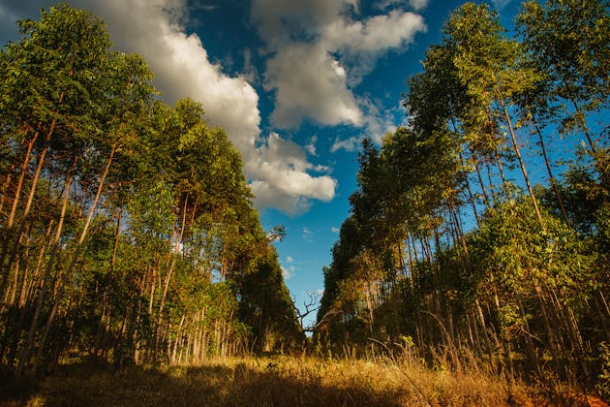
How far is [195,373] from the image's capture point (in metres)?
12.3

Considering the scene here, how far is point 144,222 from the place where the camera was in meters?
14.2

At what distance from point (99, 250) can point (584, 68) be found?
2413 centimetres

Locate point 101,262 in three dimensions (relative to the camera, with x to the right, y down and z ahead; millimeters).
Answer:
(-10964, 3175, 15147)

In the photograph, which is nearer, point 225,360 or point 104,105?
point 104,105

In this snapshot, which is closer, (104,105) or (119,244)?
(104,105)

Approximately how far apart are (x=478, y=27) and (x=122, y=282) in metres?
20.0

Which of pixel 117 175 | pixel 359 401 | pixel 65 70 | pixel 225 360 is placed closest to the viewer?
pixel 359 401

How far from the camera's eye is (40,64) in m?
9.12

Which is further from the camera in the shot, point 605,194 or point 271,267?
point 271,267

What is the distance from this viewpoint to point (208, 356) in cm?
2196

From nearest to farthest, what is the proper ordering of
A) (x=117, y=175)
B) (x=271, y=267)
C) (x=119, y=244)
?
(x=117, y=175), (x=119, y=244), (x=271, y=267)

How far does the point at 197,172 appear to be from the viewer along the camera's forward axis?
53.0 feet

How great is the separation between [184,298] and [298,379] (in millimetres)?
9541

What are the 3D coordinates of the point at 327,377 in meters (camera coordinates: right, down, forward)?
(0.67, 5.10, 8.22)

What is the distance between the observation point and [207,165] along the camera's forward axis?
1621 centimetres

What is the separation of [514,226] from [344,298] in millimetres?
20489

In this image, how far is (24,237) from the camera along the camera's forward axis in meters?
15.6

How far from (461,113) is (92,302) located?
69.2ft

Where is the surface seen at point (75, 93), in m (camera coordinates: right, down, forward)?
(-7.72, -3.68, 9.45)

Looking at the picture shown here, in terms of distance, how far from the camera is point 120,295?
561 inches

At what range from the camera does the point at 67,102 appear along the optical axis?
9.52m

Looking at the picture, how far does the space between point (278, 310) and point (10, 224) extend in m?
31.0
